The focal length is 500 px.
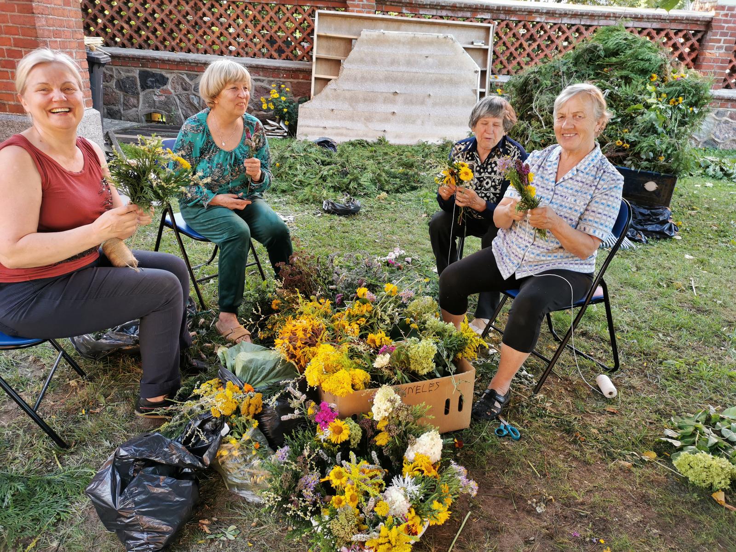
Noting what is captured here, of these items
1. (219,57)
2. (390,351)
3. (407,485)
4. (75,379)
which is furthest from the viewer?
(219,57)

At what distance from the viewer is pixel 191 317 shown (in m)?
3.25

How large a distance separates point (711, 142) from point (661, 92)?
4880mm

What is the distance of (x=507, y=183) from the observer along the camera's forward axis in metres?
3.23

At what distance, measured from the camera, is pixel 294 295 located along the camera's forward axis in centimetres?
300

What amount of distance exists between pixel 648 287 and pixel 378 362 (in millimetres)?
3107

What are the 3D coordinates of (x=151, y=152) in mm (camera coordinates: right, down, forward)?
(-986, -563, 2273)

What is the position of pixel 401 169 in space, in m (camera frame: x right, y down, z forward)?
(0.45, -1.42, 6.64)

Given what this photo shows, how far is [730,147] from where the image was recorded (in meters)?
9.27

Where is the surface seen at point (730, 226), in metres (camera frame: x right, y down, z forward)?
(4.16, -0.57, 5.73)

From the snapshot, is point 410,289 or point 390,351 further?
point 410,289

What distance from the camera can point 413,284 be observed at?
11.1 ft

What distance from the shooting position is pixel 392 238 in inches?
192

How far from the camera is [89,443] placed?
2367mm

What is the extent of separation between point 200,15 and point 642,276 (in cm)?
843

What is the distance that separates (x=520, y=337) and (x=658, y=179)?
12.6 feet

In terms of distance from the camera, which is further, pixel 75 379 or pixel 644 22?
pixel 644 22

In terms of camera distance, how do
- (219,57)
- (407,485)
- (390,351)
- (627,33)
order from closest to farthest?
(407,485) → (390,351) → (627,33) → (219,57)

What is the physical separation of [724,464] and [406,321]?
62.7 inches

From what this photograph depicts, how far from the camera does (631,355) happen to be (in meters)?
3.32

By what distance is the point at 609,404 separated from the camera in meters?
2.87

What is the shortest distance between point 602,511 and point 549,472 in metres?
0.27

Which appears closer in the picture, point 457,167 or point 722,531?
point 722,531
